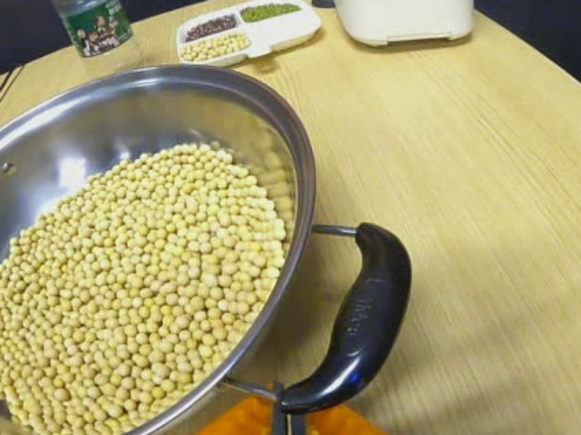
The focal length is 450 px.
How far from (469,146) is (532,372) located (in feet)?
0.54

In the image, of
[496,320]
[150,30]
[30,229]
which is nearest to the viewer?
[496,320]

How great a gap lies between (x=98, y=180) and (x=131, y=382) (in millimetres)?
168

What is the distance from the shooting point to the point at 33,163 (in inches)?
10.87

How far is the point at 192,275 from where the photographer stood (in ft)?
0.73

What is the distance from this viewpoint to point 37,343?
20.8 centimetres

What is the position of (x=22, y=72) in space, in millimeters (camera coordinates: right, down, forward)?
(-440, -268, 587)

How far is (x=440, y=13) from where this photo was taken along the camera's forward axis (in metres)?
0.33

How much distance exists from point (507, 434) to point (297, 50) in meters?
0.40

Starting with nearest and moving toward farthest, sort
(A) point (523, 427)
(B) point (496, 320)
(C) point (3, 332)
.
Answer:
(A) point (523, 427), (B) point (496, 320), (C) point (3, 332)

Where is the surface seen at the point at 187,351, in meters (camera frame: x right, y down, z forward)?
(-0.048, 0.071, 0.192)

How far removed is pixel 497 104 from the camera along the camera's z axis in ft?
0.94

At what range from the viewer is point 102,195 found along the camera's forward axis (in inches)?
10.96

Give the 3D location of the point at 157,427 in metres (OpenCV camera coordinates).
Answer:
(-0.041, 0.075, 0.118)

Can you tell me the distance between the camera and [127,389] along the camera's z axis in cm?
18.3

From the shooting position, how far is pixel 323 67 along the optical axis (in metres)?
0.37

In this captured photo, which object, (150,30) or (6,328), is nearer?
(6,328)

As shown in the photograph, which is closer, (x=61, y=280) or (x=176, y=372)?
(x=176, y=372)

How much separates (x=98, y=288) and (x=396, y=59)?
31.3 centimetres

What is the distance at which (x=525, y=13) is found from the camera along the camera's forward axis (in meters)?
0.70

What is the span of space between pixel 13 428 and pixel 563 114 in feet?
1.33

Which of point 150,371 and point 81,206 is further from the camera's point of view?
point 81,206

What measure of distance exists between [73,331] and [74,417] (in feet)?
0.19
